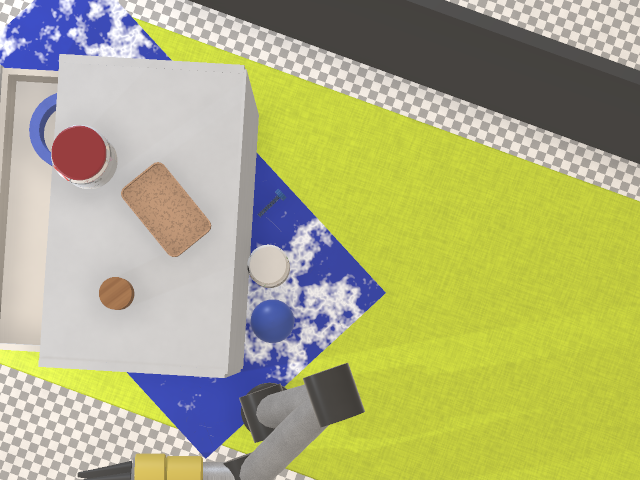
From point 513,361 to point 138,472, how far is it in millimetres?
598

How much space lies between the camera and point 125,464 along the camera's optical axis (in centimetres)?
306.6

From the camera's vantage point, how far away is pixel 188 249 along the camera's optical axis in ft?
8.631

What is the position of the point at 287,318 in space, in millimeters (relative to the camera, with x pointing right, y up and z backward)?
(-49, -118, -3101)

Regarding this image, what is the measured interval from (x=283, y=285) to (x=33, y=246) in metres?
0.540

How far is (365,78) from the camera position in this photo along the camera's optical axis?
3.900m

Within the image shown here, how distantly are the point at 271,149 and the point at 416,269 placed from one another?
28.9 cm

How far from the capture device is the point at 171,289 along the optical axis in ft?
8.623

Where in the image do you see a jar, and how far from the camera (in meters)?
[84, 157], 2.510 meters

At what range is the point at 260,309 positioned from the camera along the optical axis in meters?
3.103

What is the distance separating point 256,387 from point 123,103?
643mm

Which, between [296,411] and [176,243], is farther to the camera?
[296,411]

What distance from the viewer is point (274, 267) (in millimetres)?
3050

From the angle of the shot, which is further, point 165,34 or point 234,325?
point 165,34

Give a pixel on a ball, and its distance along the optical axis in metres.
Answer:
(272, 321), 3.091 metres

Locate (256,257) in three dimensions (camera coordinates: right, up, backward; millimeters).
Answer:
(-94, -26, -3050)

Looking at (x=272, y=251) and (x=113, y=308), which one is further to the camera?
(x=272, y=251)

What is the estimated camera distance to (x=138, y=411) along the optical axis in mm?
3152

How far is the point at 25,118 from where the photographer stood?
2.741m
